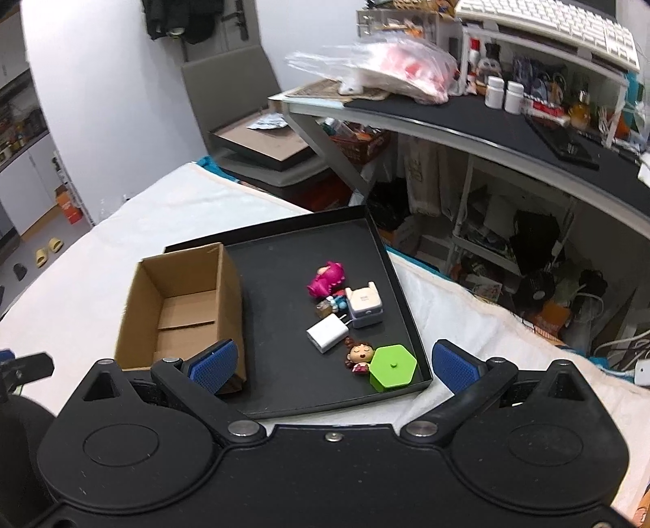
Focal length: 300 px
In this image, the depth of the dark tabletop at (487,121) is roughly 37.1 cm.
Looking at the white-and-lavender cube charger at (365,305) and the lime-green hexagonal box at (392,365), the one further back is the white-and-lavender cube charger.
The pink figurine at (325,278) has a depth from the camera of 44.2 cm.
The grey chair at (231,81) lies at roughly 90.1 cm from the camera.
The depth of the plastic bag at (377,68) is 40.8 cm.
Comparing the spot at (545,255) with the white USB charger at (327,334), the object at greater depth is the spot at (545,255).
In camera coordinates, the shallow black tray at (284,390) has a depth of 35.7 cm.
